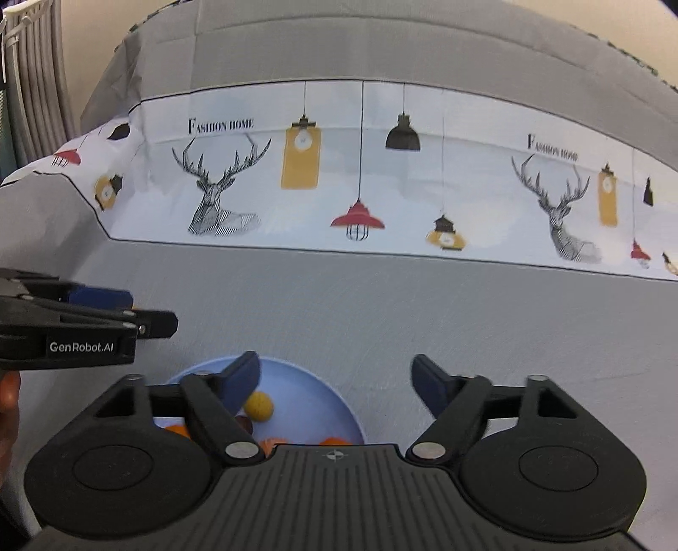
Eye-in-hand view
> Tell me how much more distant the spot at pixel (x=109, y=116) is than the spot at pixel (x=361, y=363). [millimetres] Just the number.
245
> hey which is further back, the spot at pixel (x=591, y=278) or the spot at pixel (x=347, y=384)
spot at pixel (x=591, y=278)
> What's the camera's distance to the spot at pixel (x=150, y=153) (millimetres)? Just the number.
508
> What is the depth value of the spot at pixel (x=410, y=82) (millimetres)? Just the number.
445
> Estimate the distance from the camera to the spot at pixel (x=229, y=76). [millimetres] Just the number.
459
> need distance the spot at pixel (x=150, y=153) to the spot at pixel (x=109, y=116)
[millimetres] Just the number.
248
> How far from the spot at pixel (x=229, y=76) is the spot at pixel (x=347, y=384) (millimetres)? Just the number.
534
